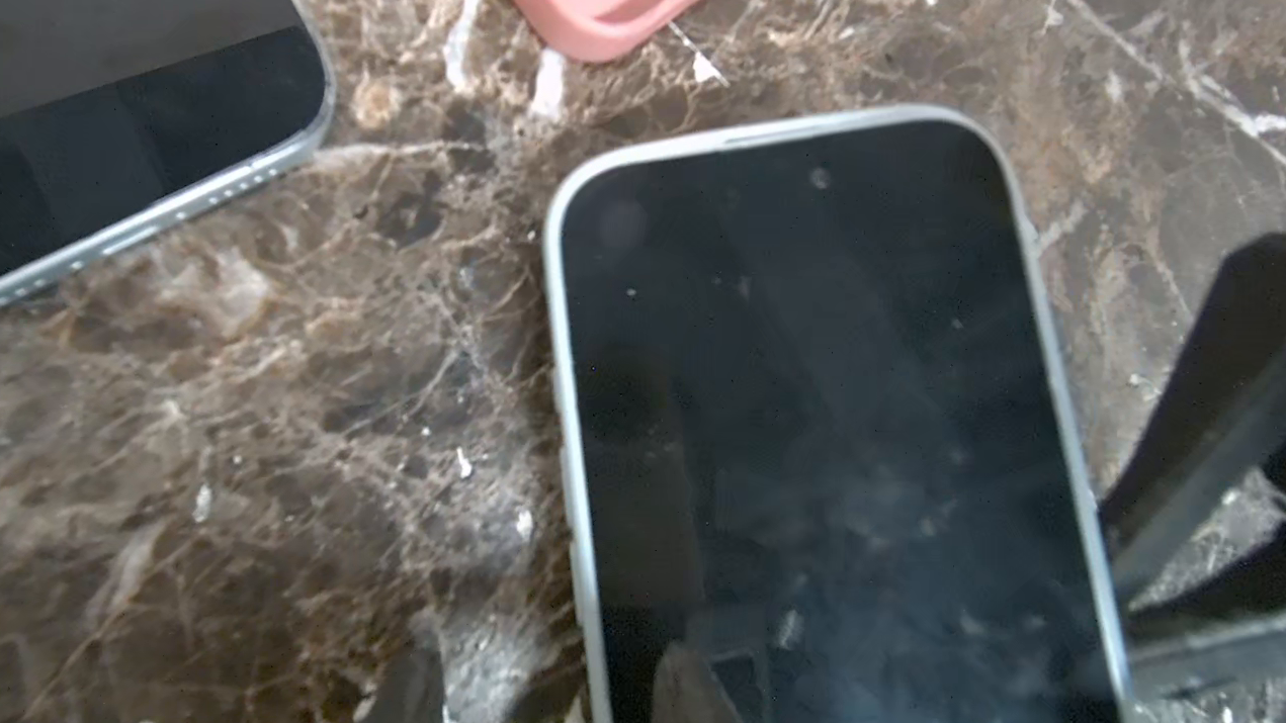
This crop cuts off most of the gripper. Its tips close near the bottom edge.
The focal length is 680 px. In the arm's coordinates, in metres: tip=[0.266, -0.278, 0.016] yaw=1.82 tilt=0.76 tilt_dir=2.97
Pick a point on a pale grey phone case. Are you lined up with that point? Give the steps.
Pale grey phone case: at (570, 432)
Going straight down, the gripper lands at: (514, 677)
Offset right in the picture ≈ 0.005 m
Offset up in the picture ≈ 0.034 m
Picture right, in the arm's axes = (cos(yaw), sin(yaw)) = (cos(1.82), sin(1.82)) = (-0.247, 0.969)
Picture up, in the arm's axes = (-sin(yaw), cos(yaw)) = (-0.969, -0.247)
Move = offset right × picture right + offset up × picture up = 0.005 × (-0.247, 0.969) + 0.034 × (-0.969, -0.247) = (-0.034, -0.004) m
Target = tip + move = (0.266, -0.278) + (-0.034, -0.004) = (0.232, -0.282) m
Length of the move = √((-0.034)² + (-0.004)²) = 0.034 m
Lined up (within 0.02 m)? 0.034 ≥ 0.02, so no
